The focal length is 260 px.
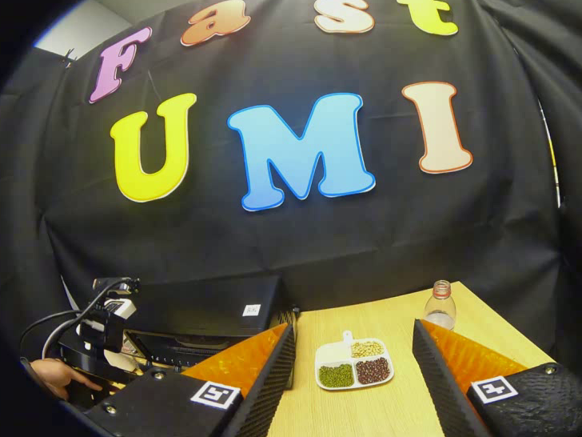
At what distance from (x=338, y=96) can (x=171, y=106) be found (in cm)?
45.8

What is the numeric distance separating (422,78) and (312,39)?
0.327m

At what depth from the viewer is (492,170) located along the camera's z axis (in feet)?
1.758

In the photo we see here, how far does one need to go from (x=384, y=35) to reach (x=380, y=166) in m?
0.454

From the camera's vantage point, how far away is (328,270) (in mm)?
658

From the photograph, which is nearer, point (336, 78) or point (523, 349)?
point (523, 349)

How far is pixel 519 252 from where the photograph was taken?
0.541 meters

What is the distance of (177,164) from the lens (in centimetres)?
62.4

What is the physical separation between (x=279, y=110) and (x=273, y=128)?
0.057 metres

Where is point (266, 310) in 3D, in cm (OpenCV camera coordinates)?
(-5.1, 18.7, 43.9)

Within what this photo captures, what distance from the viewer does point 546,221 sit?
1.606ft

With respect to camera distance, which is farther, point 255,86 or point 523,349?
point 255,86

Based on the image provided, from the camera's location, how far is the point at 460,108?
519 mm

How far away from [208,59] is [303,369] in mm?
922

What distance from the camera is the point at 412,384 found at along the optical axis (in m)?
0.337

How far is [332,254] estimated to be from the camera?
2.124 ft

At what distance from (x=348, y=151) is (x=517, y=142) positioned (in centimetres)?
52.1

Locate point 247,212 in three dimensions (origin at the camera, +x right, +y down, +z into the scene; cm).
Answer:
(-11.2, -1.7, 64.6)

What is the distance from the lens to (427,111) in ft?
1.750

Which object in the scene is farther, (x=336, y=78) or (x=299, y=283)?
(x=299, y=283)

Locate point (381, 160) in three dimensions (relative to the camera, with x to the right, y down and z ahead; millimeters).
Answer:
(217, -163, 581)
